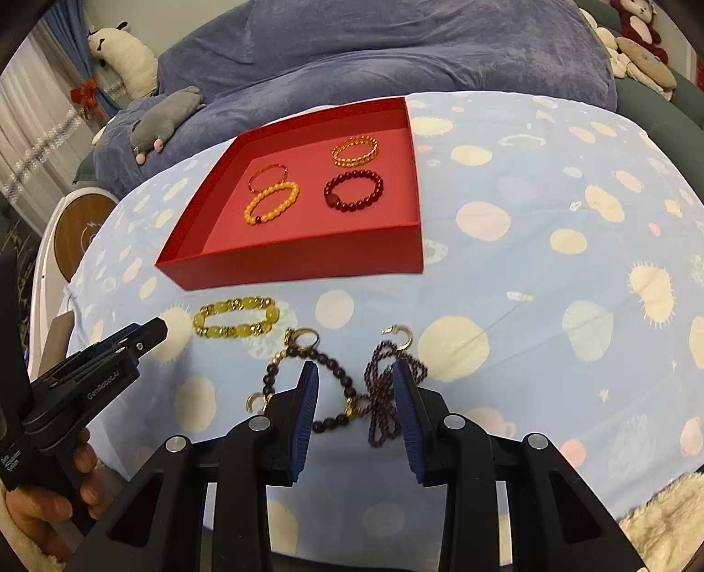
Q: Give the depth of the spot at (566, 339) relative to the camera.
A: 145 millimeters
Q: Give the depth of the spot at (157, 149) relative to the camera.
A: 881 millimeters
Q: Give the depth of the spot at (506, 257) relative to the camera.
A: 193 millimeters
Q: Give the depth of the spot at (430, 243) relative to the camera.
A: 217 millimeters
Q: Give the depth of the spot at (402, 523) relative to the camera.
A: 114 millimeters
